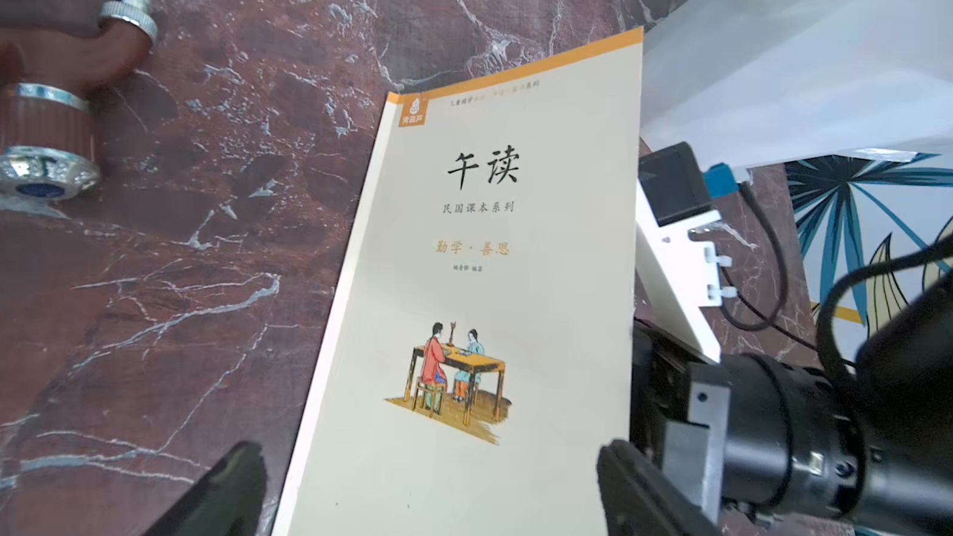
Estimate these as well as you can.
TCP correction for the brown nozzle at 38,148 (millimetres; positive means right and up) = [-152, 42]
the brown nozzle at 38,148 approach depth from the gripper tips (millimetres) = 91
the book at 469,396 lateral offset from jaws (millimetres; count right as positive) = 18
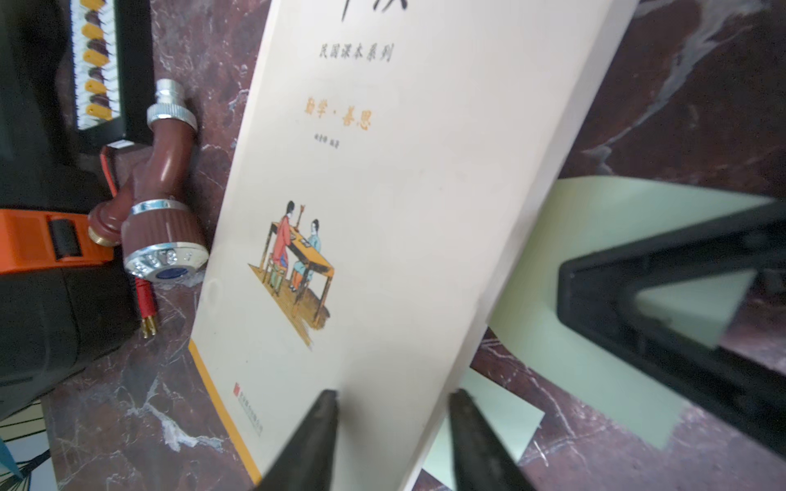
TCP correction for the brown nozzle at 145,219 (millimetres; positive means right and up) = [-135, 31]
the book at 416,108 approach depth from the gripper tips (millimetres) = 39
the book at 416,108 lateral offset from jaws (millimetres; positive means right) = 8
